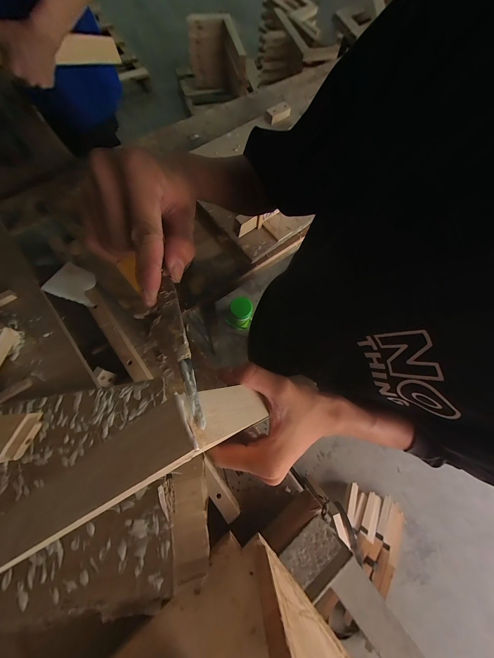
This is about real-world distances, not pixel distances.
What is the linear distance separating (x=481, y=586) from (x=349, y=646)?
2.497ft

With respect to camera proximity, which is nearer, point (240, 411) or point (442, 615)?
point (240, 411)

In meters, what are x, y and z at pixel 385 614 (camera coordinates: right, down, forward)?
(0.299, 0.618, 0.510)

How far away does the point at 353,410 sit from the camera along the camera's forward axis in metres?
0.232

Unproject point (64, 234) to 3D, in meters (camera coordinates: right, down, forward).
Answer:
(-0.467, -0.243, 0.606)

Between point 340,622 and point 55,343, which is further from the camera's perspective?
point 340,622

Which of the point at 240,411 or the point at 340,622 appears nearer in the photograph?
the point at 240,411

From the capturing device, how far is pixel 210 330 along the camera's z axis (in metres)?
1.392

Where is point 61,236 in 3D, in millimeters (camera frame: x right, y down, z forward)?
(-477, -238, 608)

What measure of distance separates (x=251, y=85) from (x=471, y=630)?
12.397 ft

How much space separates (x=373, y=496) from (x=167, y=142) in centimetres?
175.8

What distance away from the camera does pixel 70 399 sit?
15.96 inches

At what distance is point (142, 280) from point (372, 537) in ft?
4.551

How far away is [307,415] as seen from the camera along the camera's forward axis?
0.196 metres

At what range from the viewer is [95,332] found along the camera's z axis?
576mm

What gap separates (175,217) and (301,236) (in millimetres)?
623

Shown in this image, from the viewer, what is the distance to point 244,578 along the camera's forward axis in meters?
0.336

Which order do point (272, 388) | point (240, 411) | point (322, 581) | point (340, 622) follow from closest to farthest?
1. point (240, 411)
2. point (272, 388)
3. point (322, 581)
4. point (340, 622)

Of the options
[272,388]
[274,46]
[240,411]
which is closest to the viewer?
[240,411]

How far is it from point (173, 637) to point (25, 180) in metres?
1.044

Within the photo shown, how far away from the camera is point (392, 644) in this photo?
1.617 ft

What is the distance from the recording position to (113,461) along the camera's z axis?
12.7 cm

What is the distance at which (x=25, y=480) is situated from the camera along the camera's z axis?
0.369 metres
